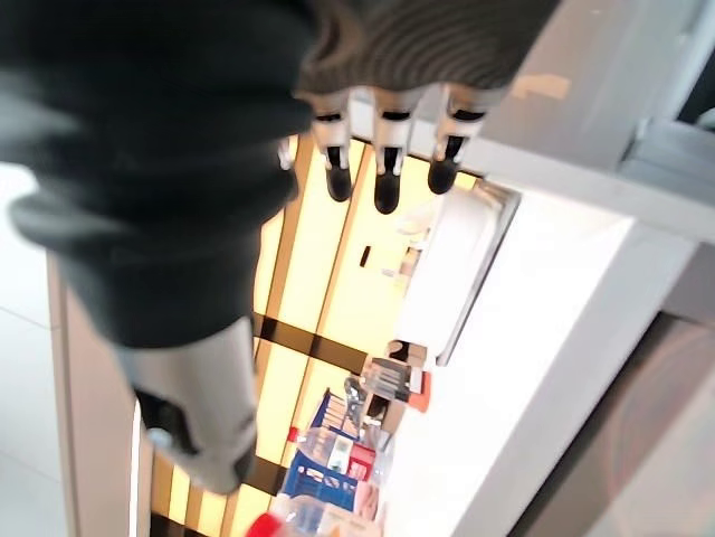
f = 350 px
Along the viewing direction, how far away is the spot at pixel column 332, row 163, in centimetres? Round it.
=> 17 cm
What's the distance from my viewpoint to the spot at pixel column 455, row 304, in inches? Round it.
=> 21 in
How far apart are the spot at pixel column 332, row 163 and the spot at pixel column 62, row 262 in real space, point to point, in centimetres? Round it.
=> 13 cm
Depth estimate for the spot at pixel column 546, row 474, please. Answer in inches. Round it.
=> 11 in
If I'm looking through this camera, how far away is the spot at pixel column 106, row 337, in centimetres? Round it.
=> 6 cm
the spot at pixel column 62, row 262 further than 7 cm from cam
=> nope
